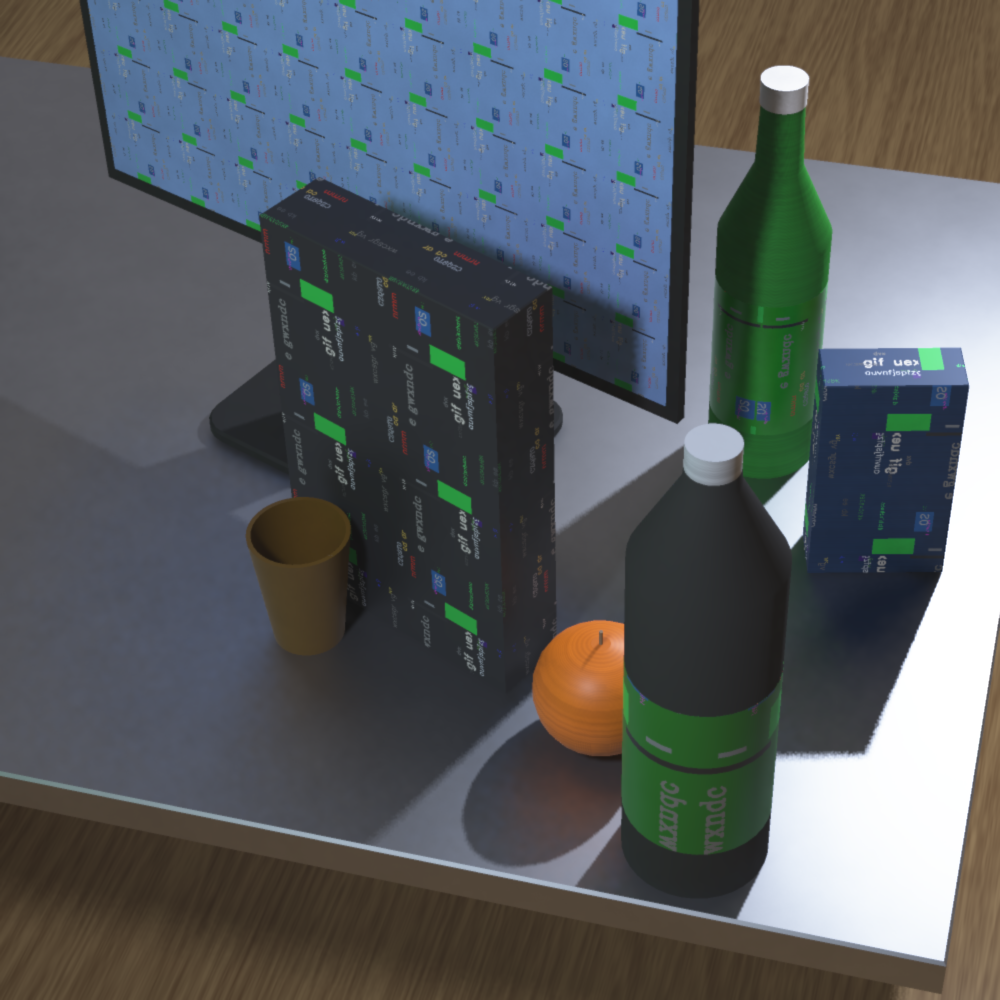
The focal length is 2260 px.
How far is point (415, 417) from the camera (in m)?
1.344
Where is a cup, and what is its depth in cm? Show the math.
Position in the image: (308, 588)
Edges: (298, 497), (298, 654)
Size in the image = 654 - 497 = 157 px
True size: about 10.3 cm
Distance from the camera = focal length * true size / size in the image = 2260 * 10.3 / 157 = 148.3 cm
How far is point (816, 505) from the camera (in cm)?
147.8
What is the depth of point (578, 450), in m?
1.620
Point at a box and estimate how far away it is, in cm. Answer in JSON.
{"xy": [421, 422], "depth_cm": 134.3}
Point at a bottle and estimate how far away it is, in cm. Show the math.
Position in the image: (771, 290)
Edges: (715, 268), (828, 275)
Size in the image = sqrt((828 - 715)^2 + (275 - 268)^2) = 113 px
True size: about 7.4 cm
Distance from the camera = focal length * true size / size in the image = 2260 * 7.4 / 113 = 148.0 cm
